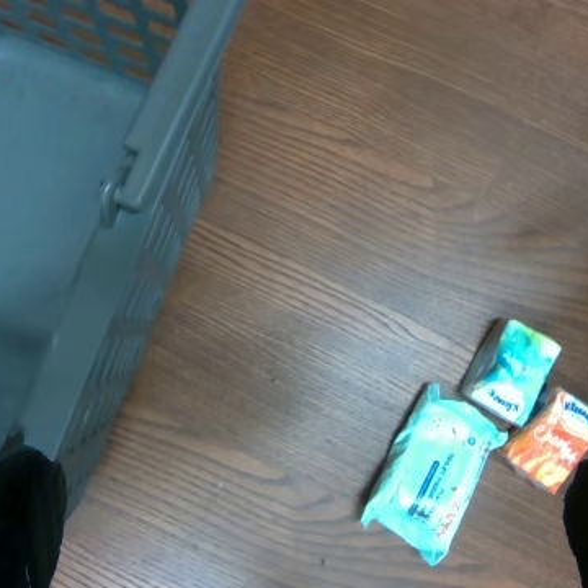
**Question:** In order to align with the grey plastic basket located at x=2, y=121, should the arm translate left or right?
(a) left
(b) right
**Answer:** a

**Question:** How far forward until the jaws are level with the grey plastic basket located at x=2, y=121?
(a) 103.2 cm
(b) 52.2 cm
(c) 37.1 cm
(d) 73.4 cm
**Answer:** c

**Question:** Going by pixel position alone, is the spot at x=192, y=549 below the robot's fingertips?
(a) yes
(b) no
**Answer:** a

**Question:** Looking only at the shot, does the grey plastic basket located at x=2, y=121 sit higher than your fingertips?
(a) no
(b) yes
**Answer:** b

